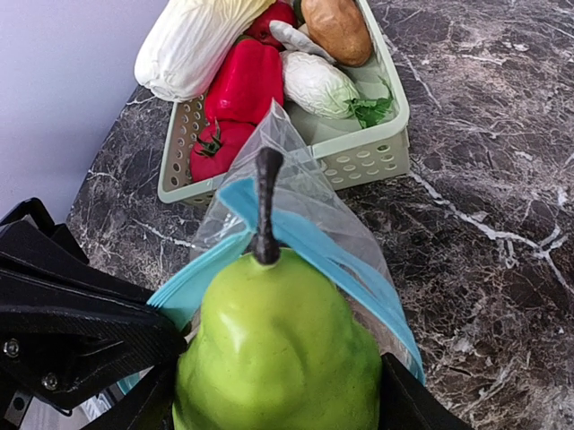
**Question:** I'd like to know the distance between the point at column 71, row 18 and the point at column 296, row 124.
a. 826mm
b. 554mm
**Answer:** b.

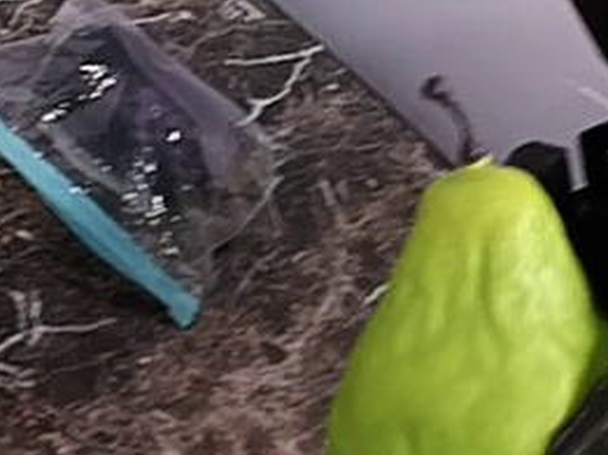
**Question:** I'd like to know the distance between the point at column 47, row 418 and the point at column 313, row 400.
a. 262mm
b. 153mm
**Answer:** b.

